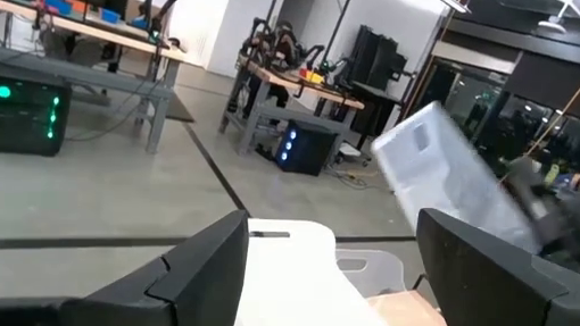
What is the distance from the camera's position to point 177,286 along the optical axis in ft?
0.207

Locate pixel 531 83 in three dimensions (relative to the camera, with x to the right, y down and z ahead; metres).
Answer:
(3.125, -1.029, 4.642)

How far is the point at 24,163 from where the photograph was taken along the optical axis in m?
2.426

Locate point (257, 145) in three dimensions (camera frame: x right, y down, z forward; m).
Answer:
(-0.360, -0.190, 4.138)

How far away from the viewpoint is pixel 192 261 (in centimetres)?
7.2

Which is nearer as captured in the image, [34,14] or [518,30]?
[34,14]

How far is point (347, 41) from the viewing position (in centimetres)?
511.9

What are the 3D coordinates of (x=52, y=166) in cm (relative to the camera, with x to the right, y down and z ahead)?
(-159.9, 2.3, 250.7)

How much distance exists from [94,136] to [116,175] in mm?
633

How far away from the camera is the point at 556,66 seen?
4.503m

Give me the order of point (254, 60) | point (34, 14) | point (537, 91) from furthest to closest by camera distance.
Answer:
point (537, 91)
point (254, 60)
point (34, 14)

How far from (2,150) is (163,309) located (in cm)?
316.9

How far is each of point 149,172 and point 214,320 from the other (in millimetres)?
2998

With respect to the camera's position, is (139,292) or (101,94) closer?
(139,292)

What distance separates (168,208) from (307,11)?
318.8 cm

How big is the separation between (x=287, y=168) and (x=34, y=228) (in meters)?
2.351

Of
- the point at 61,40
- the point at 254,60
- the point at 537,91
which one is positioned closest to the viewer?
the point at 61,40

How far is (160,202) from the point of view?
8.372ft

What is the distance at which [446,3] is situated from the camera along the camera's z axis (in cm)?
506.3

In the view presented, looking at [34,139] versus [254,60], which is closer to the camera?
[34,139]

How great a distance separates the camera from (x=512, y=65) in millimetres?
4793

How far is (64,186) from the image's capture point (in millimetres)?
2343

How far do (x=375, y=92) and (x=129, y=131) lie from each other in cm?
290.5
